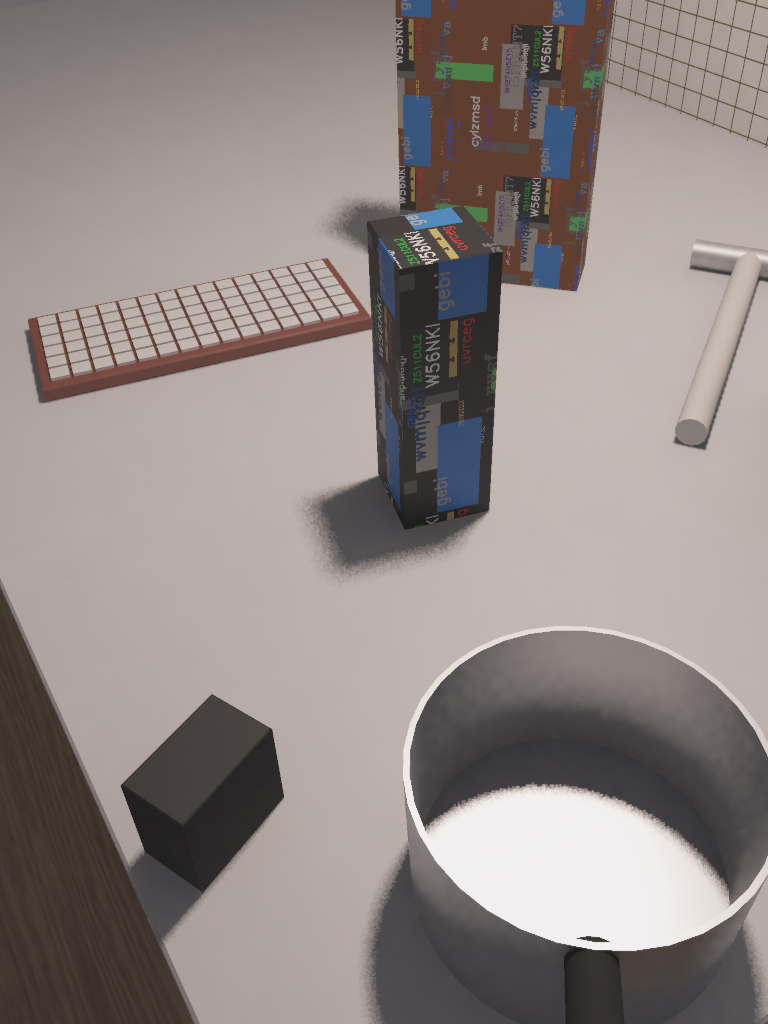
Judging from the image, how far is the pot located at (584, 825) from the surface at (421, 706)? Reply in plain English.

It's about 12.6 centimetres.

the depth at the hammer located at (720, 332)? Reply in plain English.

Roughly 85.0 centimetres from the viewpoint.

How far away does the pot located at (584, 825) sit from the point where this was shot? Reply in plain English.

Somewhere near 52.5 centimetres.

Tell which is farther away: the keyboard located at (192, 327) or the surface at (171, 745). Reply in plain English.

That would be the keyboard located at (192, 327).

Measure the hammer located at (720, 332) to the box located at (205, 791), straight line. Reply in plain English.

Looks like 60.6 centimetres.

